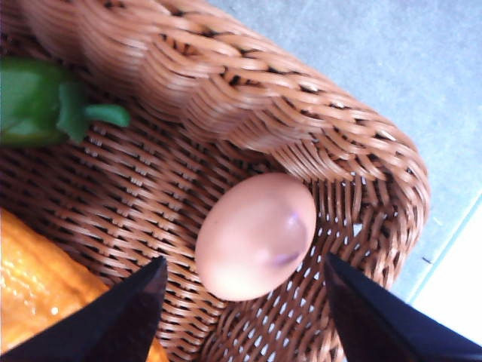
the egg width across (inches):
2.3
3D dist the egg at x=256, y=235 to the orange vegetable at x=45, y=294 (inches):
3.1
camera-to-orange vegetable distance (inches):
4.8
